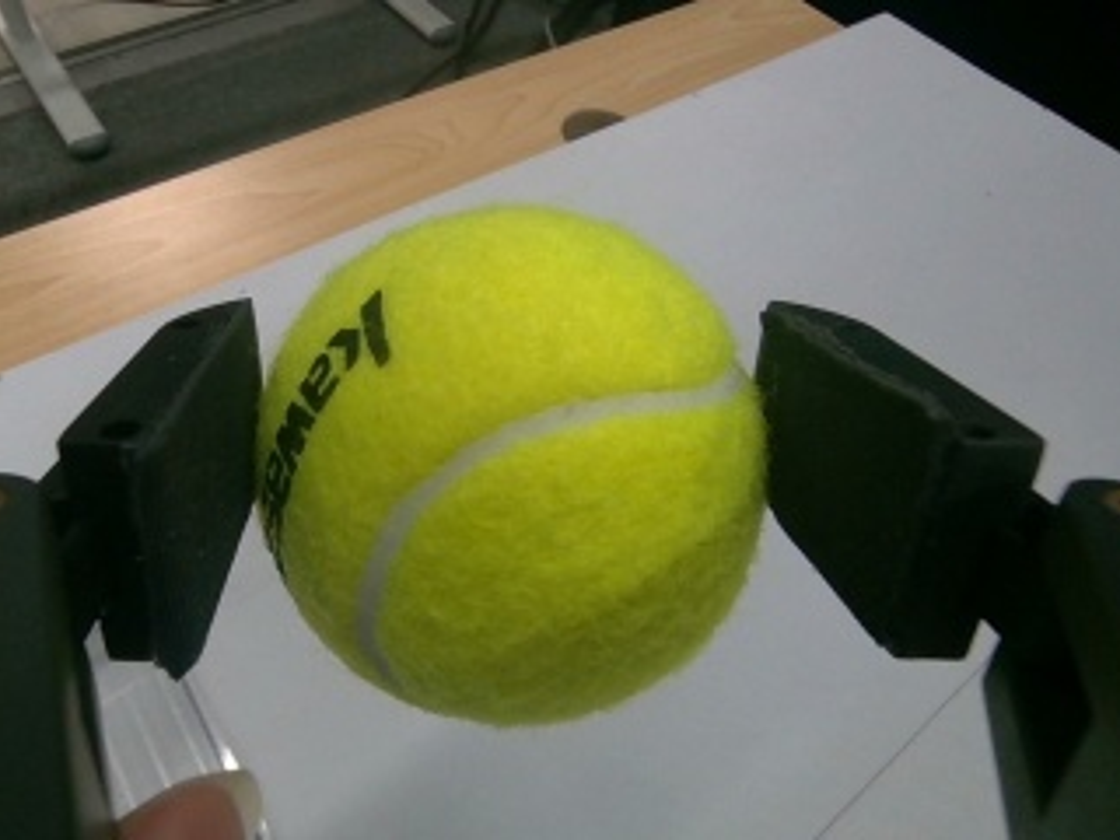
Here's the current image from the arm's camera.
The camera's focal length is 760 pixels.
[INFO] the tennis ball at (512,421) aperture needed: 5.4 cm
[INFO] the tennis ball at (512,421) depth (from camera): 6.7 cm
